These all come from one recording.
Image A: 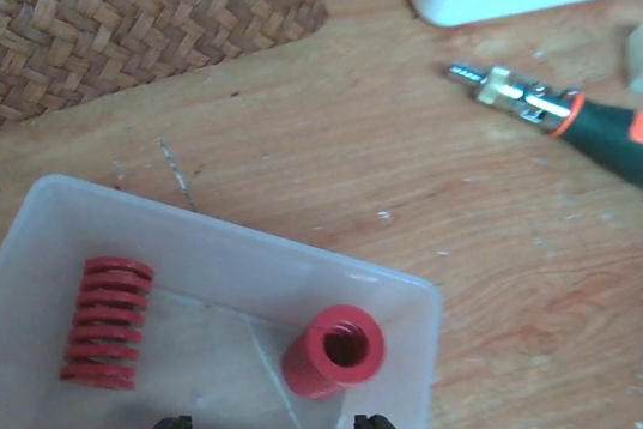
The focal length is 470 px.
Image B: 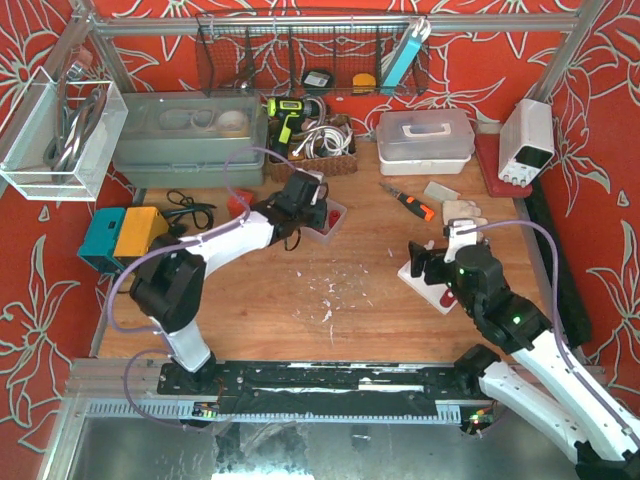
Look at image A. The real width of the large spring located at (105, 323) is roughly 1.2in.
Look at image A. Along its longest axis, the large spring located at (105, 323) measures 2.1in.
